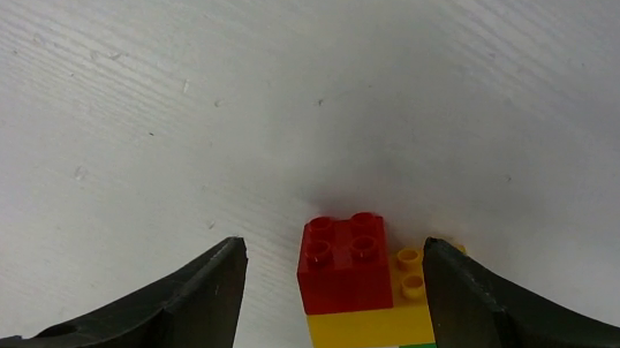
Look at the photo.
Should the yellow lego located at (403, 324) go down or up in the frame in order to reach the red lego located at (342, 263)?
Up

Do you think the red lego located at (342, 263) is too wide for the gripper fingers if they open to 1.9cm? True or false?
True

